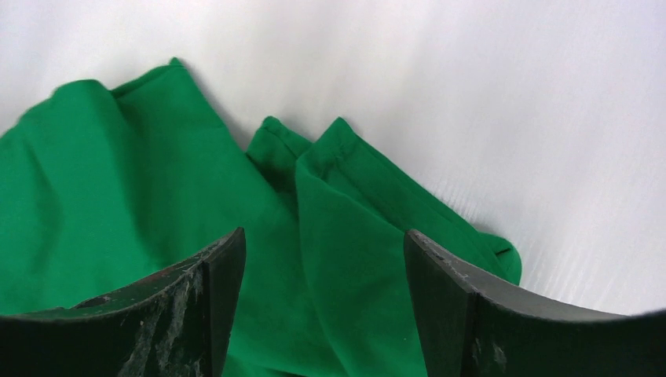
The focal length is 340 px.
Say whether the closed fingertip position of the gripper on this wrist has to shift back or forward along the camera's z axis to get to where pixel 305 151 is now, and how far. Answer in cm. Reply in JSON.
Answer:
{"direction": "forward", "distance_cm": 3.6}

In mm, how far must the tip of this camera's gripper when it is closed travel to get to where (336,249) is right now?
20

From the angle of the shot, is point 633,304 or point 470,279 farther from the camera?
point 633,304

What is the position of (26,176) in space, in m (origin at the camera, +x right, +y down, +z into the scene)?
(-0.165, -0.008, 0.180)

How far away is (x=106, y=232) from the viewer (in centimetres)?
17.5

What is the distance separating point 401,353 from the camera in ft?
0.524

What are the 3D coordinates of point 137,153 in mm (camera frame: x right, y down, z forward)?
(-104, -20, 179)

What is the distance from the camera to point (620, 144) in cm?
18.4

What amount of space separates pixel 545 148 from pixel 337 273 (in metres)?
0.135

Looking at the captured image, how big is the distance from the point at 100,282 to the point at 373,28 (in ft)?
0.673

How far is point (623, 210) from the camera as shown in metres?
0.187

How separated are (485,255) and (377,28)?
0.139m

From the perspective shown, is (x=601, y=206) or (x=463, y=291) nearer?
(x=463, y=291)

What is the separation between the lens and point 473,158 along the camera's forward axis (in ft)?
0.628

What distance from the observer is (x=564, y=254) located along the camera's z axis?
192 millimetres

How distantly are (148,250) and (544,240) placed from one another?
216 mm

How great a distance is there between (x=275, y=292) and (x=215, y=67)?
133 mm

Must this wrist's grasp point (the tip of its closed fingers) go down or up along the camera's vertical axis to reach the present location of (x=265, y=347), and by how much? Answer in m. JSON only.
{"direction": "down", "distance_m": 0.055}

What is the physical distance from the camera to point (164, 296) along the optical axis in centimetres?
7.8

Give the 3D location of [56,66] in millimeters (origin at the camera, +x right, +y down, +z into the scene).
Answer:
(-170, -77, 206)

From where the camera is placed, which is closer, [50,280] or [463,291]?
[463,291]

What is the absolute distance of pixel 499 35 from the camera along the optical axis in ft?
0.605

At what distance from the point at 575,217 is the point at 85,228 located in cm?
26.8

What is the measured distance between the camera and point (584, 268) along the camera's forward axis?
0.192 metres

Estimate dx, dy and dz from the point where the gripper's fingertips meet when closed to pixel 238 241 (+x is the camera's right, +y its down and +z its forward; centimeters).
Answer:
(-3.4, 0.0, -1.4)
